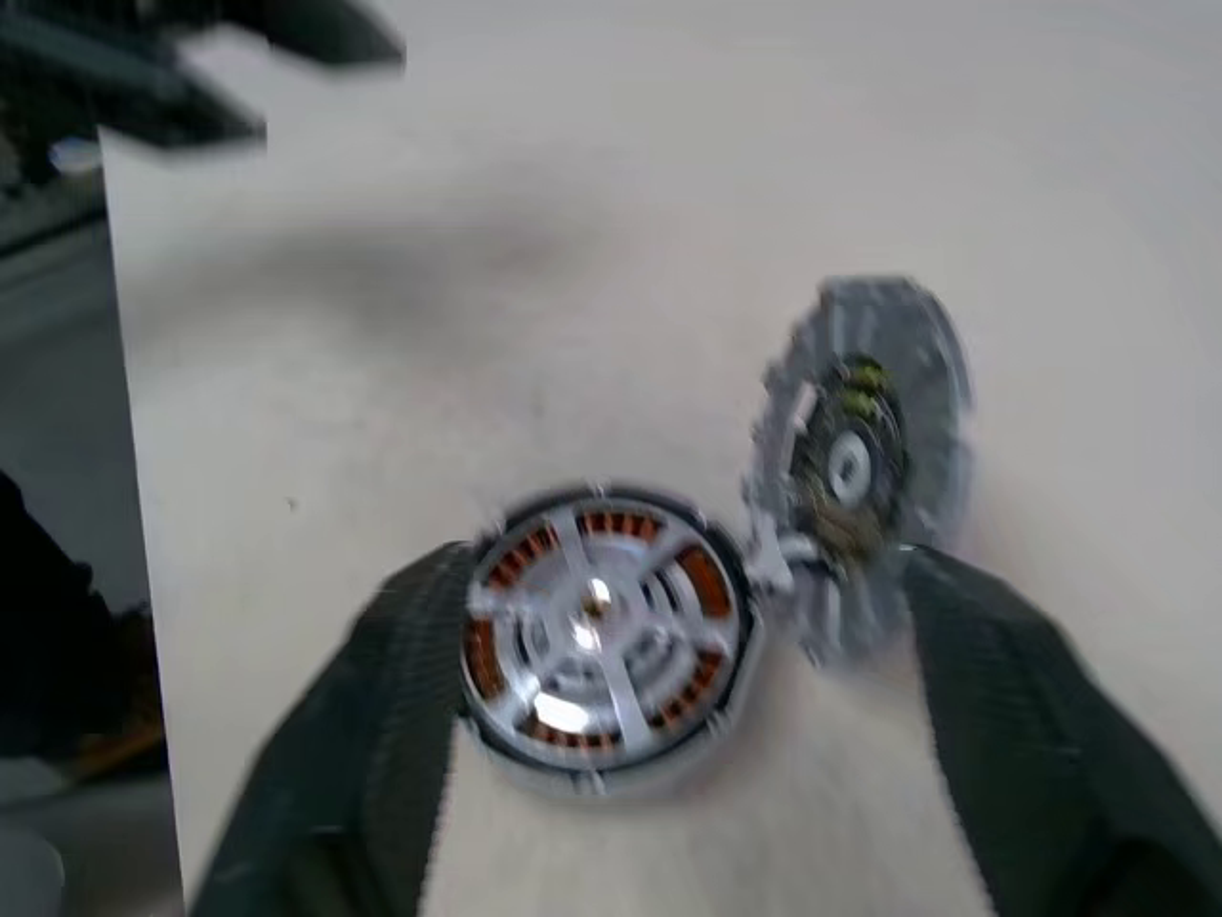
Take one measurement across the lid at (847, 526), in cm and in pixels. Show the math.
True span ≈ 8.8 cm
Edges: (823, 664), (893, 277)
Apparent span = √((893 − 823)² + (664 − 277)²) = 393 px
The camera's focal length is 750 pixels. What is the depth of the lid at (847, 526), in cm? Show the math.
Distance = focal length × true span ÷ apparent span = 750 × 8.8 ÷ 393 = 16.8 cm
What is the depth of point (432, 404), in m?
0.303
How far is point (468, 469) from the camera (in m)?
0.276
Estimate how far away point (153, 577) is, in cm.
26.2
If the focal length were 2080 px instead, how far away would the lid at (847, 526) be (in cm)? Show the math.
Distance = focal length × true span ÷ apparent span = 2080 × 8.8 ÷ 393 = 46.6 cm
